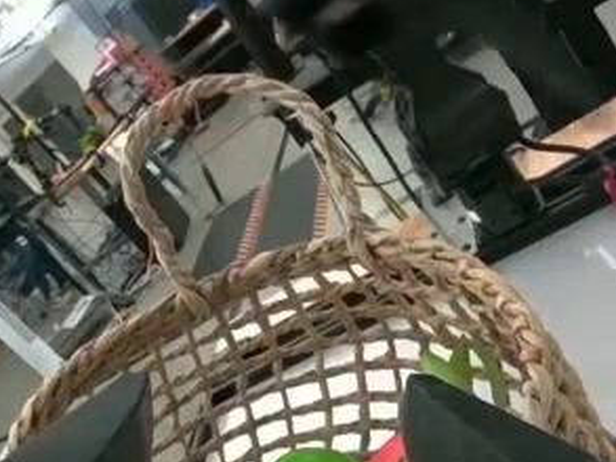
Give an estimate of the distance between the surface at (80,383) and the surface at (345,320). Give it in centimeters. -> Somewhere around 16.1 centimeters.
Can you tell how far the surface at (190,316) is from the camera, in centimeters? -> Roughly 41.2 centimeters.
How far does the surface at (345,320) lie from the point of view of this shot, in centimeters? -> The depth is 41.4 centimeters.
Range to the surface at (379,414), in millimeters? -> Roughly 470 millimeters.
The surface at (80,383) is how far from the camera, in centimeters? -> Looks like 37.8 centimeters.
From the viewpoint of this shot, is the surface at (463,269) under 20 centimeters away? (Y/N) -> N
